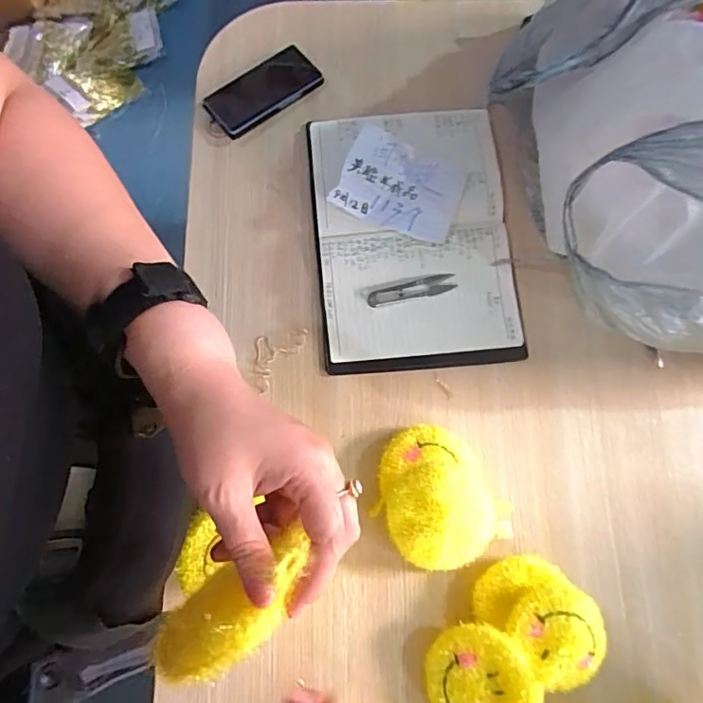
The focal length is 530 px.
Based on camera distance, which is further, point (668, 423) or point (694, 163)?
point (668, 423)

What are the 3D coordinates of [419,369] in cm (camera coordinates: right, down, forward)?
(8.6, 2.4, 68.7)

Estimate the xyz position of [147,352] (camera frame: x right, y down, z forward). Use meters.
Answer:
(-0.109, 0.001, 0.279)

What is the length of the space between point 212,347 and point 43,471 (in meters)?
0.12

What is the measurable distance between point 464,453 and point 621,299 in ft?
0.78

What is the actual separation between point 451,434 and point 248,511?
0.44 metres

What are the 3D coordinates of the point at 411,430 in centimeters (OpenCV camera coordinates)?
(7.2, 9.5, 64.5)

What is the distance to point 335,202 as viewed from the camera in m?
0.71

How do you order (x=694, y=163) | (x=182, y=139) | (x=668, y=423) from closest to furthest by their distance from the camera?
(x=694, y=163) → (x=668, y=423) → (x=182, y=139)

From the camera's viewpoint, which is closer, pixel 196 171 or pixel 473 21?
pixel 196 171

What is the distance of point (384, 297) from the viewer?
2.310 ft

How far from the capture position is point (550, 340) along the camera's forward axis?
71.4 centimetres

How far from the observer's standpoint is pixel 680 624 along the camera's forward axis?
0.64 meters

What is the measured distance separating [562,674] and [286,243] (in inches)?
23.28

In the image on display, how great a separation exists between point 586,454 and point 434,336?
23.8 centimetres

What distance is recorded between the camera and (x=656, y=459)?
2.254 feet

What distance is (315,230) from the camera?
2.381 ft

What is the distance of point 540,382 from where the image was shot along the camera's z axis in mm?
695

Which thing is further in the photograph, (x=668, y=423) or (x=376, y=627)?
(x=668, y=423)

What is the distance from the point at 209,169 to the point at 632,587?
2.502ft

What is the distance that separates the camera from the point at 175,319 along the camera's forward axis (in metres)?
0.29

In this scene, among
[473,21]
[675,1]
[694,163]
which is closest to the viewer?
[694,163]

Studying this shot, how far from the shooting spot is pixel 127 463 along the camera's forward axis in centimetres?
34.4
